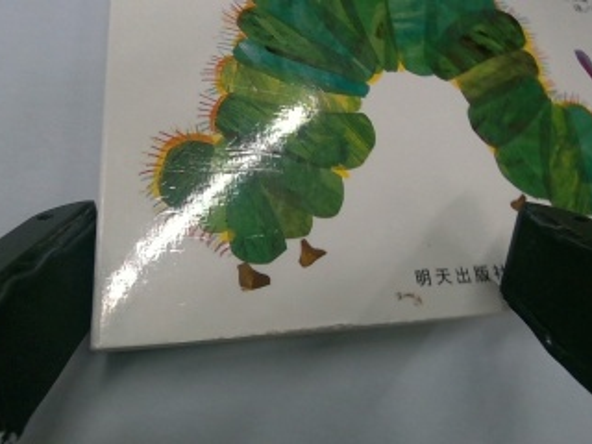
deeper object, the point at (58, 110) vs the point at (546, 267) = The point at (58, 110)
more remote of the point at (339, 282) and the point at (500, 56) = The point at (500, 56)
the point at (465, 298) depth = 8.7 centimetres
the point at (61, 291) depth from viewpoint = 6.8 centimetres
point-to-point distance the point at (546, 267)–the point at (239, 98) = 7.0 centimetres
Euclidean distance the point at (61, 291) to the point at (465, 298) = 7.9 centimetres
